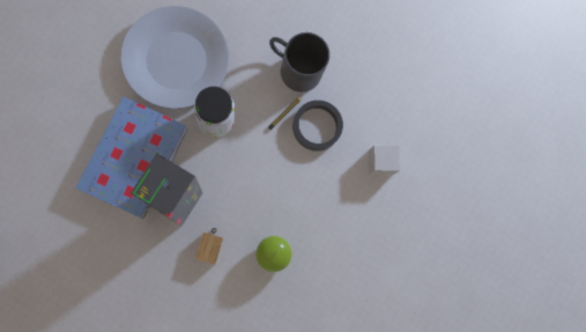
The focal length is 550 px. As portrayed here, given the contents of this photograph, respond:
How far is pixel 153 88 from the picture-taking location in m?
1.059

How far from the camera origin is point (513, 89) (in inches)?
45.19

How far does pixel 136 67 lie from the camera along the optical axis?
1.062 meters

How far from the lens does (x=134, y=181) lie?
39.50 inches

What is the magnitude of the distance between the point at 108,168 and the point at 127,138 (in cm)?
6.6

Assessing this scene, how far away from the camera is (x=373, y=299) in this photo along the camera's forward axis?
104.2 cm

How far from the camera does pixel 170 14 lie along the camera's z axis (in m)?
1.081

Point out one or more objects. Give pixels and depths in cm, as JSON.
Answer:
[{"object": "plate", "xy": [173, 56], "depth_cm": 108.1}, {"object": "book", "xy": [130, 154], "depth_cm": 101.1}, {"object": "block", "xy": [209, 248], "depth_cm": 99.9}]

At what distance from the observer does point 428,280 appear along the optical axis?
1059 millimetres

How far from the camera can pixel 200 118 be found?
972mm

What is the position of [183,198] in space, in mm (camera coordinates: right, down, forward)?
(-172, 51, 854)

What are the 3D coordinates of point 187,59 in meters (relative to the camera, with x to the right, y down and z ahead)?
(-0.208, -0.208, 1.083)

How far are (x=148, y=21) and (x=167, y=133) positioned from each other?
230 millimetres
